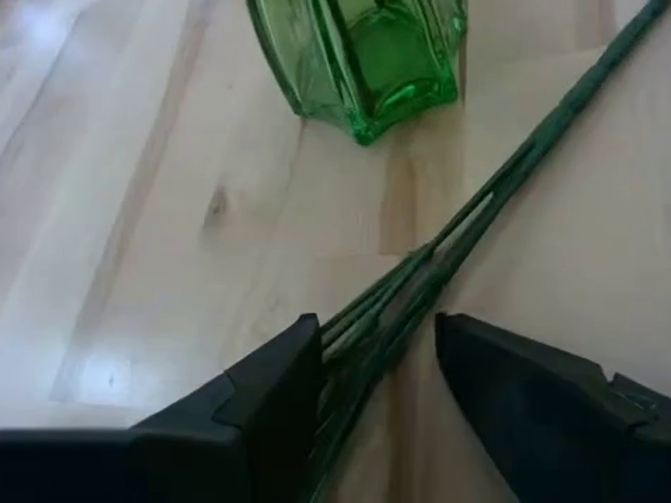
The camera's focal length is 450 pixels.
* **distance from camera to the desk at 125,252:** 17 cm.
* **estimated 3D distance, the green vase at 361,63 to the desk at 125,252:** 11 cm.
* **the green vase at 361,63 depth estimate:** 13 cm.
* **closest to lens, the point at 118,268 or the loose flower stems at 517,171:** The loose flower stems at 517,171.
* **depth reading for the point at 636,330:** 9 cm.
* **estimated 3D distance, the loose flower stems at 517,171 to the point at 668,137:** 4 cm.
